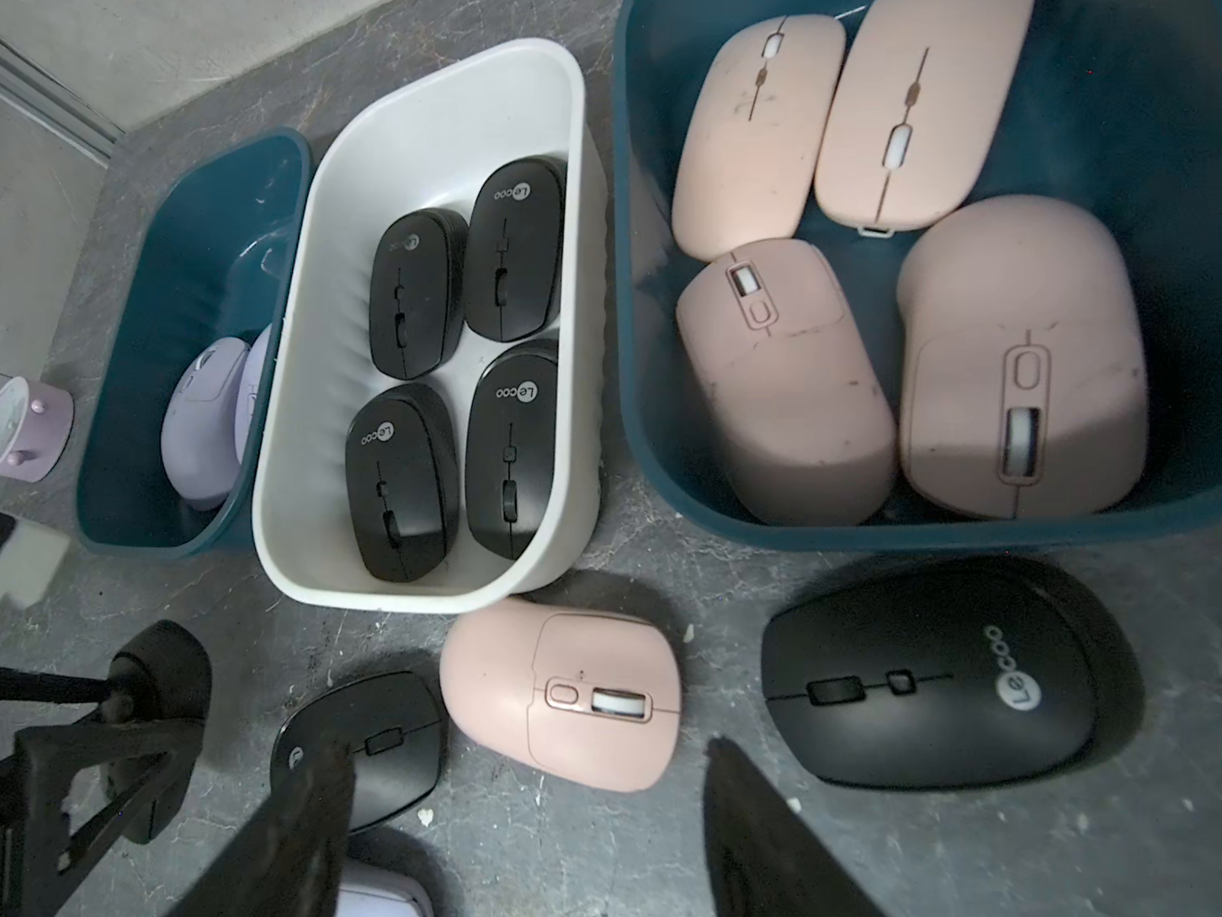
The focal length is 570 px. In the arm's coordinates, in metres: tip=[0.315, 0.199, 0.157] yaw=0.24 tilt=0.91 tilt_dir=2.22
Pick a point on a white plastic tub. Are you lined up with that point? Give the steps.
White plastic tub: at (496, 110)
Spot straight below the gripper: (706, 708)
Offset right in the image ≈ -0.069 m
Offset up in the image ≈ 0.262 m
Image right, in the arm's axes = (cos(yaw), sin(yaw)) = (cos(0.24), sin(0.24)) = (0.971, 0.238)
Image up, in the arm's axes = (-sin(yaw), cos(yaw)) = (-0.238, 0.971)
Move = offset right * image right + offset up * image up = -0.069 * (0.971, 0.238) + 0.262 * (-0.238, 0.971) = (-0.129, 0.238) m
Goal = tip + move = (0.315, 0.199) + (-0.129, 0.238) = (0.186, 0.437) m
Length of the move = sqrt((-0.129)^2 + 0.238^2) = 0.271 m
Lined up (within 0.02 m)? 0.271 >= 0.02, so no
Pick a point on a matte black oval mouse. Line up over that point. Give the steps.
Matte black oval mouse: at (513, 402)
Spot straight below the gripper: (706, 708)
Offset right in the image ≈ -0.065 m
Offset up in the image ≈ 0.116 m
Image right, in the arm's axes = (cos(yaw), sin(yaw)) = (cos(0.24), sin(0.24)) = (0.971, 0.238)
Image up, in the arm's axes = (-sin(yaw), cos(yaw)) = (-0.238, 0.971)
Move = offset right * image right + offset up * image up = -0.065 * (0.971, 0.238) + 0.116 * (-0.238, 0.971) = (-0.091, 0.097) m
Goal = tip + move = (0.315, 0.199) + (-0.091, 0.097) = (0.224, 0.296) m
Length of the move = sqrt((-0.091)^2 + 0.097^2) = 0.133 m
Already lined up (within 0.02 m)? 0.133 >= 0.02, so no
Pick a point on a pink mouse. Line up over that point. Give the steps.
Pink mouse: at (558, 682)
Spot straight below the gripper: (706, 708)
Offset right in the image ≈ -0.045 m
Offset up in the image ≈ 0.008 m
Image right, in the arm's axes = (cos(yaw), sin(yaw)) = (cos(0.24), sin(0.24)) = (0.971, 0.238)
Image up, in the arm's axes = (-sin(yaw), cos(yaw)) = (-0.238, 0.971)
Move = offset right * image right + offset up * image up = -0.045 * (0.971, 0.238) + 0.008 * (-0.238, 0.971) = (-0.046, -0.003) m
Goal = tip + move = (0.315, 0.199) + (-0.046, -0.003) = (0.269, 0.196) m
Length of the move = sqrt((-0.046)^2 + (-0.003)^2) = 0.046 m
Already lined up (within 0.02 m)? 0.046 >= 0.02, so no
